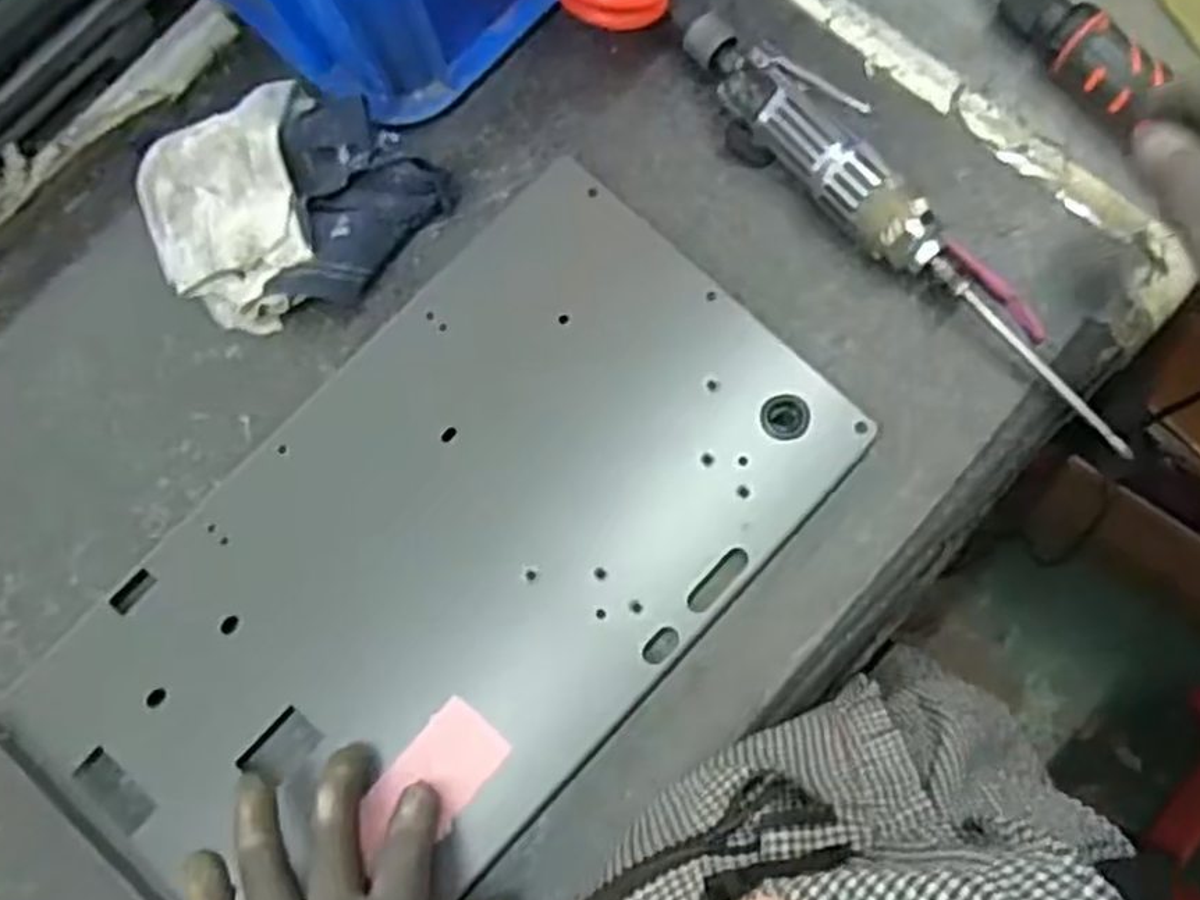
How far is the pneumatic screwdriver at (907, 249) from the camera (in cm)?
54.4
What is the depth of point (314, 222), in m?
0.508
